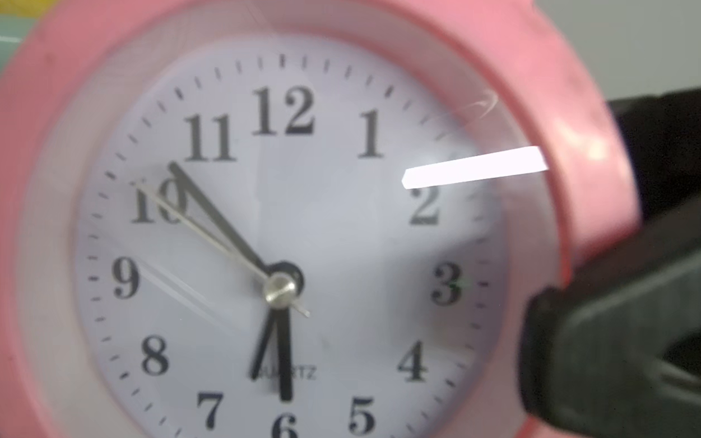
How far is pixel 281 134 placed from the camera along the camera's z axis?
0.066m

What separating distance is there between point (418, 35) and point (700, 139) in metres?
0.088

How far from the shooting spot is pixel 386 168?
0.068m

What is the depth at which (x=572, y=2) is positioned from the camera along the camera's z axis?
23.34 inches

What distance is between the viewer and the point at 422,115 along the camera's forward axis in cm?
6.8

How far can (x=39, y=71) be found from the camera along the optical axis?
0.055 meters

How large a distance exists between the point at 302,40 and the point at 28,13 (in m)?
0.311

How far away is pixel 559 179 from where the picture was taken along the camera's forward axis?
0.063 m

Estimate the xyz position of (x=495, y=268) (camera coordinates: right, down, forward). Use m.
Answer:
(0.025, 0.008, 0.070)

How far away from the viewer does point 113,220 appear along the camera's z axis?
6.4 cm

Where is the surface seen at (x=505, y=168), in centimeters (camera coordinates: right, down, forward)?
(2.5, -0.8, 6.7)

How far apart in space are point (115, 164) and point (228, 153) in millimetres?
21

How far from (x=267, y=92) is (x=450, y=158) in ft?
0.112

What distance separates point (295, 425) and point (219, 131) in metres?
0.053

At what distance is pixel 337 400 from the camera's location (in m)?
0.070

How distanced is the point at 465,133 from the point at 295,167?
3.0 centimetres

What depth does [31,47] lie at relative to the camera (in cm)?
5.5

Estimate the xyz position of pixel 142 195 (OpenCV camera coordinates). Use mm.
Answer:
(-38, -4, 65)
